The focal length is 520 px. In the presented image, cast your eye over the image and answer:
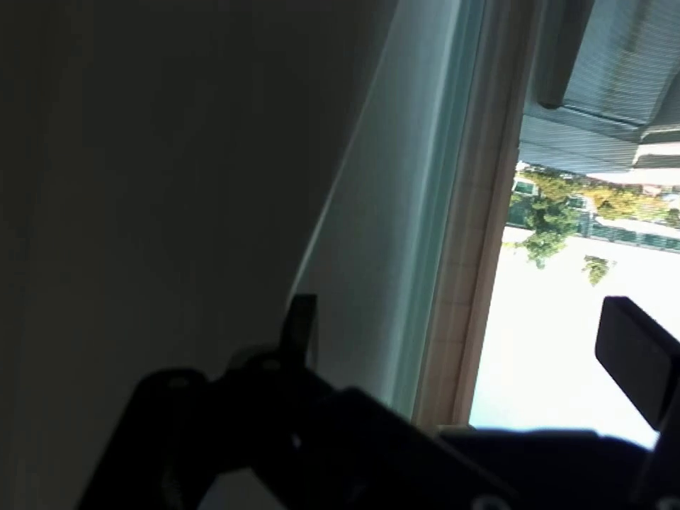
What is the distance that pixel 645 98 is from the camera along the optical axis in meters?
2.596

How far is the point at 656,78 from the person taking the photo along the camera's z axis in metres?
2.555

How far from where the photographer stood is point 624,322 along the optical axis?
0.144 metres

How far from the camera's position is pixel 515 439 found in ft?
0.311

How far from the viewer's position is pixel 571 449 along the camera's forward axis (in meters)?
0.091

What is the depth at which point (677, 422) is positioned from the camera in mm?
88

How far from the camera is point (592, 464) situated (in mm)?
87

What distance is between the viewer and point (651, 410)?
127 millimetres

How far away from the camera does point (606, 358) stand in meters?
0.150
